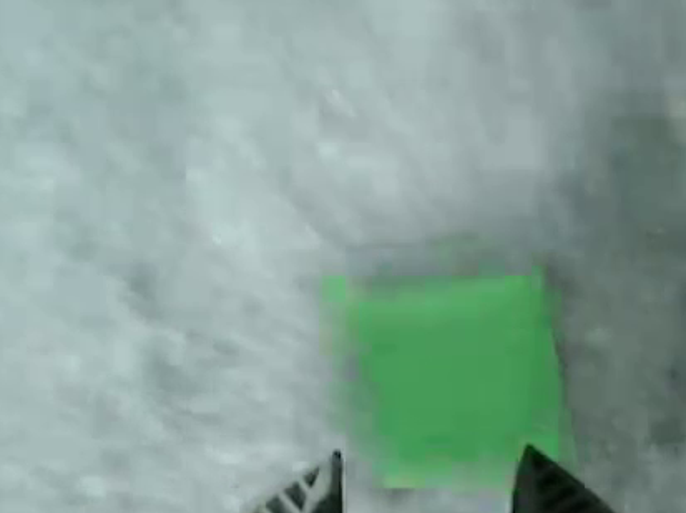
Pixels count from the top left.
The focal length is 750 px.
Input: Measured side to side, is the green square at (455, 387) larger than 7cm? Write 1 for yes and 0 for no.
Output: 0
